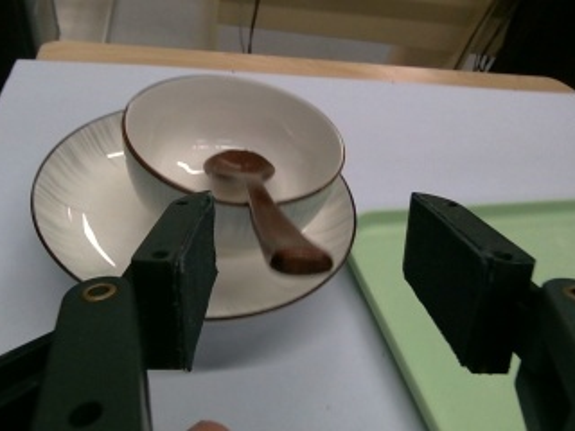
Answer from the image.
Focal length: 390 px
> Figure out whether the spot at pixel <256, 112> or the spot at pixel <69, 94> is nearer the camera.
The spot at pixel <256, 112>.
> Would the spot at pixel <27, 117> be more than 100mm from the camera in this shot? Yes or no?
Yes.
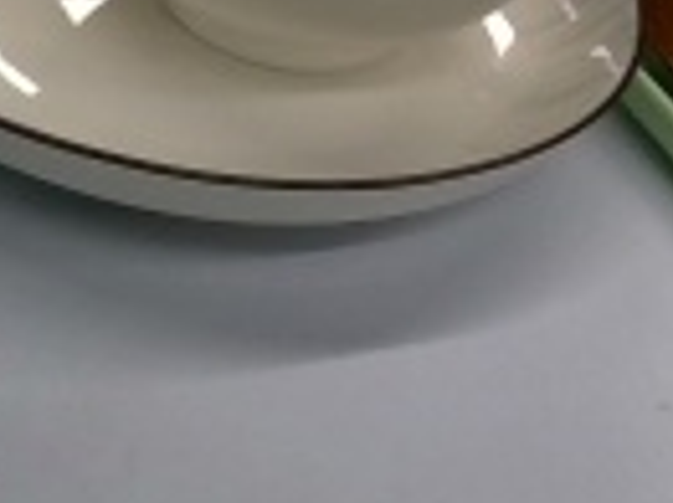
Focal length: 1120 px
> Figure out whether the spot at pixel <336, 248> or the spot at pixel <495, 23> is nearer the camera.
The spot at pixel <336, 248>.
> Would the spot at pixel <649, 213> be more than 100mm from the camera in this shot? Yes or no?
Yes.
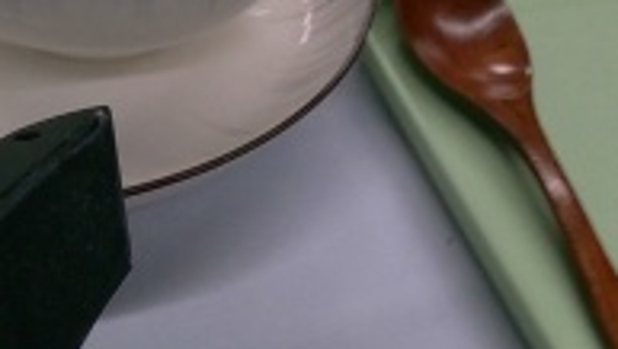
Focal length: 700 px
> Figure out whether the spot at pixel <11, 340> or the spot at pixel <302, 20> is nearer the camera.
The spot at pixel <11, 340>.
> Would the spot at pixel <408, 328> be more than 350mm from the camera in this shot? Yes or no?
No.
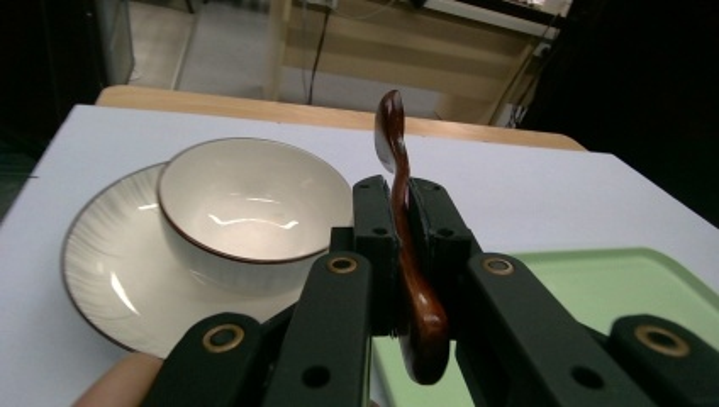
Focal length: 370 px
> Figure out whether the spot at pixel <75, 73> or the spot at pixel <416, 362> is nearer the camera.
The spot at pixel <416, 362>.
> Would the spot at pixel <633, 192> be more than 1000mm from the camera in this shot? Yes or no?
No.
